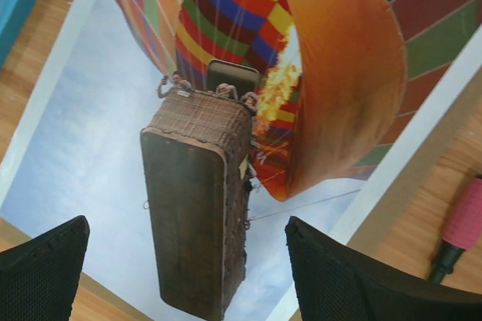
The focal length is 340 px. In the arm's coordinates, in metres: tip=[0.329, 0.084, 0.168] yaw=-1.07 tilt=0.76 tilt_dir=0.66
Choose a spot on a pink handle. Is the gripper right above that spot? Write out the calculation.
Pink handle: at (476, 206)
Where the gripper would land: (219, 182)
Error right in the picture: about 0.191 m
Error up in the picture: about -0.011 m
Picture right, in the arm's axes = (cos(yaw), sin(yaw)) = (cos(-1.07), sin(-1.07)) = (0.480, -0.877)
Picture up, in the arm's axes = (-sin(yaw), cos(yaw)) = (0.877, 0.480)
Move = error right * picture right + error up * picture up = 0.191 * (0.480, -0.877) + (-0.011) * (0.877, 0.480) = (0.082, -0.173) m
Goal = tip + move = (0.329, 0.084) + (0.082, -0.173) = (0.411, -0.089) m
Length of the move = sqrt(0.082^2 + (-0.173)^2) = 0.191 m
Lined up (within 0.02 m)? 0.191 >= 0.02, so no
